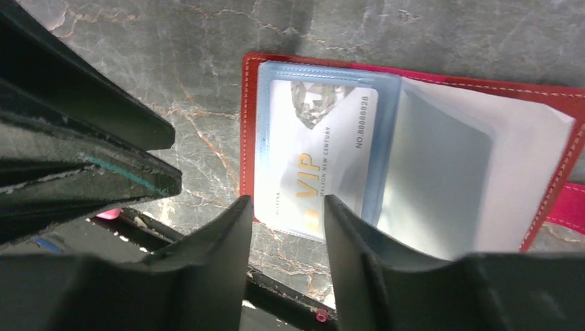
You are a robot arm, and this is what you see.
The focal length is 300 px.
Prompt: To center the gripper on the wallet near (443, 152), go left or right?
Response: That's right.

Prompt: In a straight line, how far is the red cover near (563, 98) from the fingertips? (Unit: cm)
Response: That's about 12.6 cm.

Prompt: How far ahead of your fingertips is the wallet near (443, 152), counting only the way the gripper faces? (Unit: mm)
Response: Still 17 mm.

